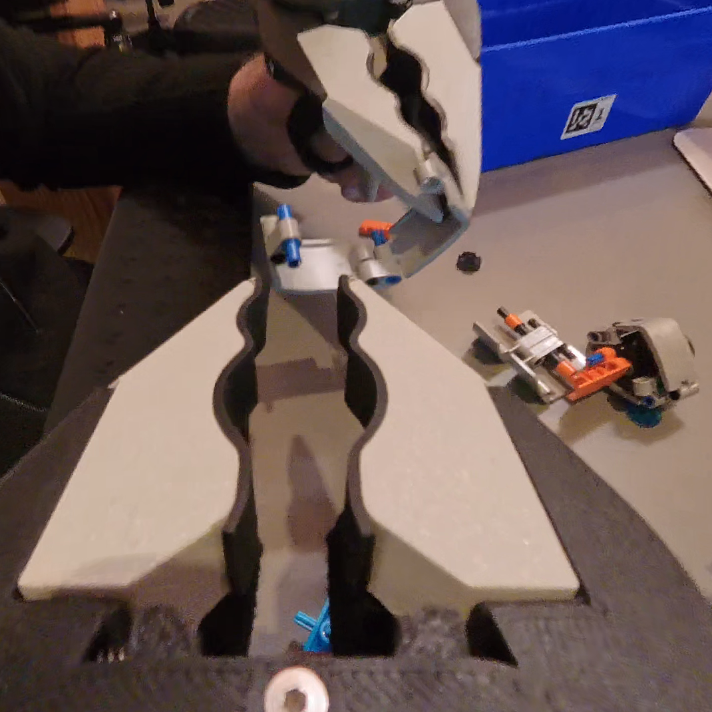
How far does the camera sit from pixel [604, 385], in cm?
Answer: ~27.8 centimetres
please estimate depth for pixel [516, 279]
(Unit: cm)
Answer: ~35.8 centimetres
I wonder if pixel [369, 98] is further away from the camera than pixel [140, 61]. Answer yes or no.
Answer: no
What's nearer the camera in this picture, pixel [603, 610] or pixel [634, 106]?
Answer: pixel [603, 610]
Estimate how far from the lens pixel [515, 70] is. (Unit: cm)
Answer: ~37.2 centimetres
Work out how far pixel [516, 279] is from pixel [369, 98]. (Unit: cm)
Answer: ~19.2 centimetres
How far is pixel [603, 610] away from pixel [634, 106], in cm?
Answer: ~49.5 centimetres
